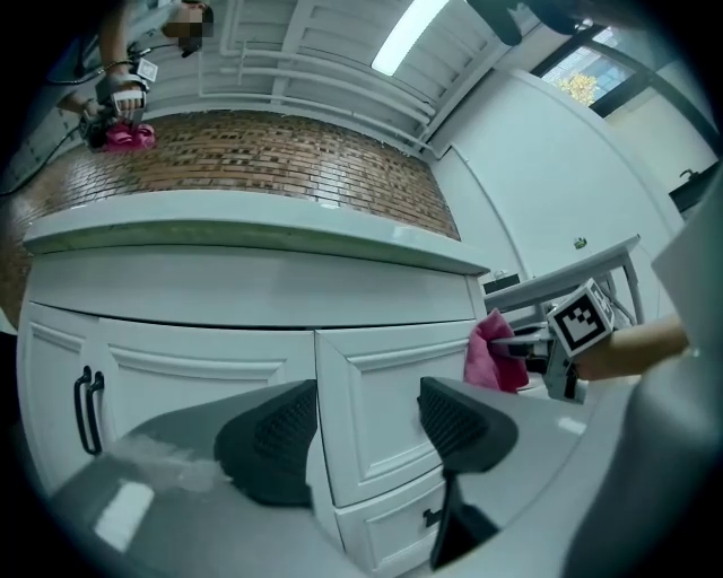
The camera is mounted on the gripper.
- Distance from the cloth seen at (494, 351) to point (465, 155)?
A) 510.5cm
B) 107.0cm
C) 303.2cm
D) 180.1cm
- D
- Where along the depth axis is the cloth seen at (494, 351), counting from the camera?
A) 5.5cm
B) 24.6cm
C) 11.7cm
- B
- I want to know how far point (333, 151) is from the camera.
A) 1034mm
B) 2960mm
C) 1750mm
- A
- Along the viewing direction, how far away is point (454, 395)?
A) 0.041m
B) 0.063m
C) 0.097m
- B
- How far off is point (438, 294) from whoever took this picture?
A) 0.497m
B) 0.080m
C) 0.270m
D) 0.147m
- C
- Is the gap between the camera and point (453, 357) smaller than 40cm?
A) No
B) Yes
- B
